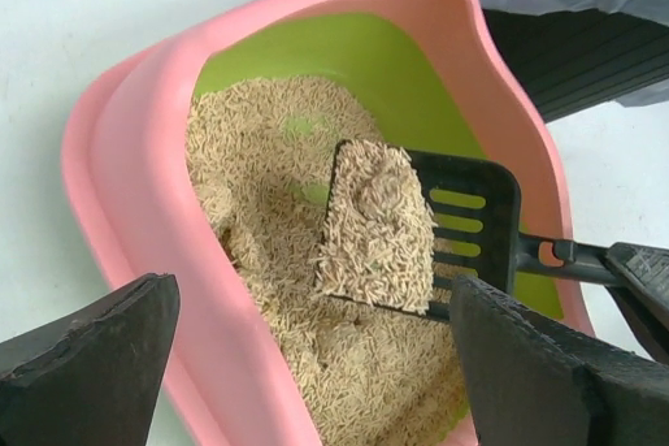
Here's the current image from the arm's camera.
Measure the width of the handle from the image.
roughly 22 millimetres
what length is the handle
roughly 52 millimetres
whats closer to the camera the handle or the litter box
the handle
